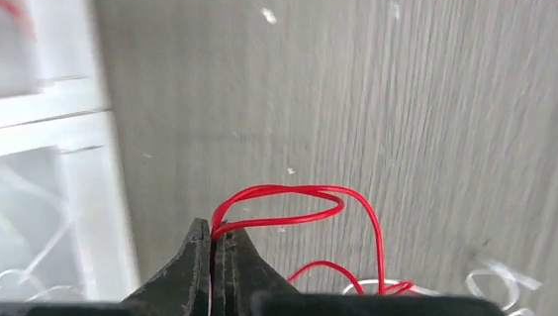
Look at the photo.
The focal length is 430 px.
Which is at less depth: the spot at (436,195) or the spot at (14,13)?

The spot at (14,13)

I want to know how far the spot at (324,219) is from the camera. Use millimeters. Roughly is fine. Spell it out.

Two hundred forty-three millimetres

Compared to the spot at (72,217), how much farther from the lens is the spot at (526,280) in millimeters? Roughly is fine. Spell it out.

Seventy-seven millimetres

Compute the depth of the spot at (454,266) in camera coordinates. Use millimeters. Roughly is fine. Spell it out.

Two hundred fifty-six millimetres

